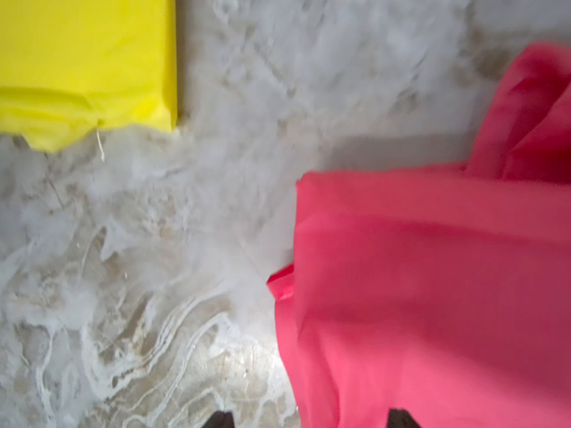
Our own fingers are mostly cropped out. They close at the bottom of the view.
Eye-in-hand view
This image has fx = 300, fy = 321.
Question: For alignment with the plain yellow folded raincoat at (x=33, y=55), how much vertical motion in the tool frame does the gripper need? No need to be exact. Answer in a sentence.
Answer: Nudge it 11 cm up.

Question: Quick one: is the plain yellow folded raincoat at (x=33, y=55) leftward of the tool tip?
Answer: Yes.

